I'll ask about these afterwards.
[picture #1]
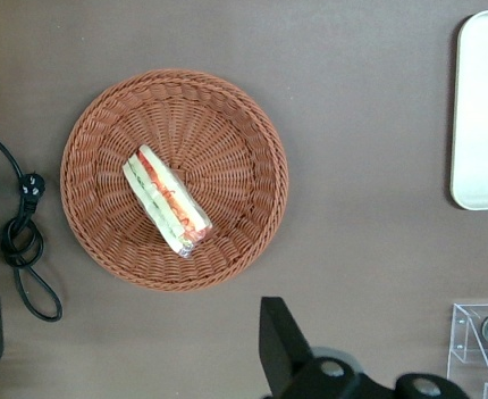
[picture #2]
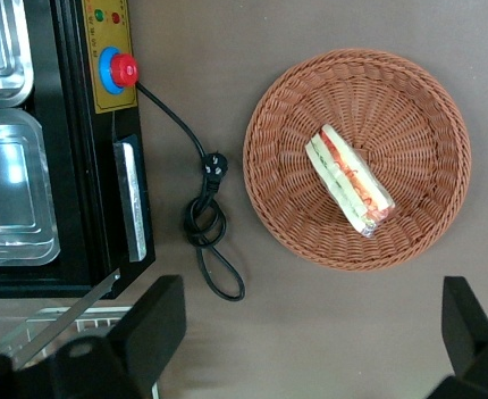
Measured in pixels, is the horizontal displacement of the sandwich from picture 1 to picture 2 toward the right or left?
right

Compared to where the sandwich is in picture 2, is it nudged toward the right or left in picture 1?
left

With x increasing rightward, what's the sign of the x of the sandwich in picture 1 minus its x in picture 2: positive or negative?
negative

